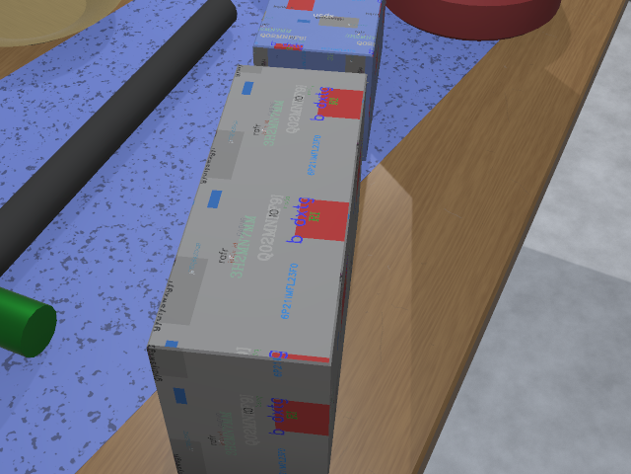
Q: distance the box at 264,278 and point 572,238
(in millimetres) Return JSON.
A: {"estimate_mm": 1085}
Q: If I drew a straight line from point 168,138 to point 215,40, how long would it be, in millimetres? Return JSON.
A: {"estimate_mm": 100}
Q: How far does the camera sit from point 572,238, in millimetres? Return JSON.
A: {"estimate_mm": 1290}
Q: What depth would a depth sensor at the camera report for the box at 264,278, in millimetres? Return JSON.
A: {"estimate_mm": 297}
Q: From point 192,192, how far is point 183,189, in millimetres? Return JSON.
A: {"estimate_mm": 6}
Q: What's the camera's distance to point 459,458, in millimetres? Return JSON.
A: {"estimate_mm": 1019}
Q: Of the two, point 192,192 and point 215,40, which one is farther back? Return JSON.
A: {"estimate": "point 215,40"}
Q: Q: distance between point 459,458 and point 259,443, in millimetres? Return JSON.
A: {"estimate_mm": 761}
